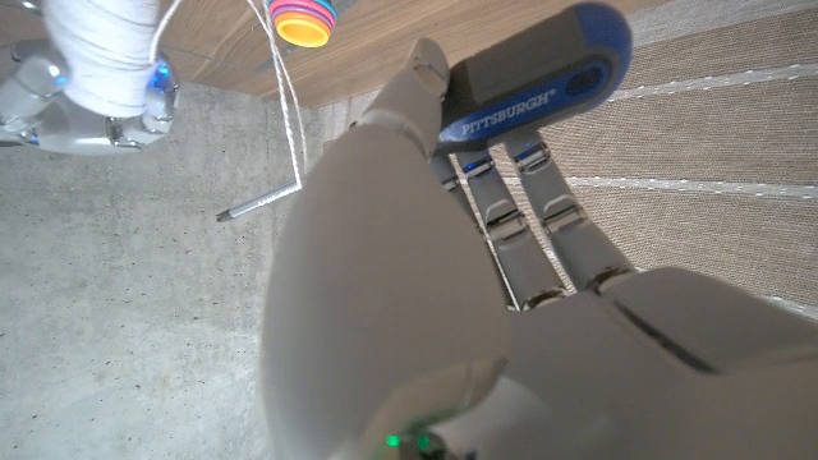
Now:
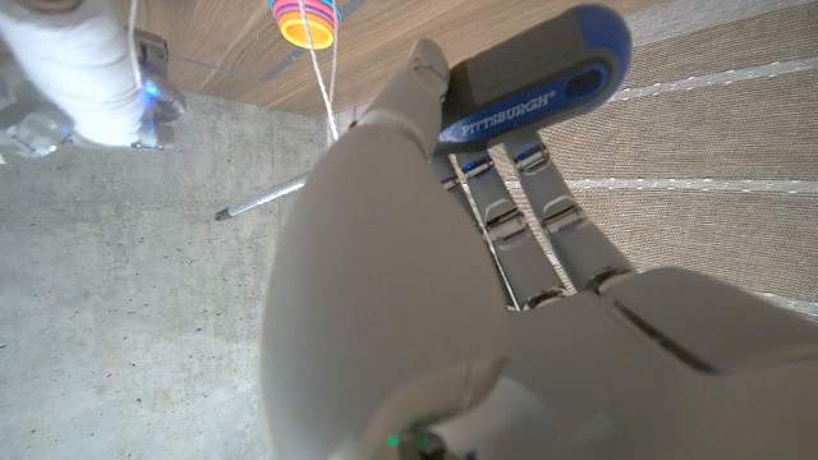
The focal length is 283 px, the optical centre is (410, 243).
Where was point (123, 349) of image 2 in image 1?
[121, 337]
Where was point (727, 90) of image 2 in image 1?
[705, 95]
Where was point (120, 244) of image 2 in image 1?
[115, 234]
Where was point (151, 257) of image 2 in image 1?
[147, 247]
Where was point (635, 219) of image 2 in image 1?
[618, 216]
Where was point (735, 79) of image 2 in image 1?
[712, 86]
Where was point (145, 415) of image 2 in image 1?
[144, 401]
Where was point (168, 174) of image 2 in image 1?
[161, 164]
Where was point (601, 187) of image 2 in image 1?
[586, 185]
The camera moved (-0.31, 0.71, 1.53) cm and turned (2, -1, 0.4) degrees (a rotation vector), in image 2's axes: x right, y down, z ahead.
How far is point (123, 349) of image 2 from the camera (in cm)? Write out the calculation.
In image 1: (121, 337)
Lens distortion: small, but non-square pixels can throw off triangulation
Depth by eye ≈ 67.3 cm
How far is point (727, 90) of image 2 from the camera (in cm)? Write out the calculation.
In image 1: (705, 95)
Lens distortion: small, but non-square pixels can throw off triangulation
Depth by eye ≈ 30.4 cm
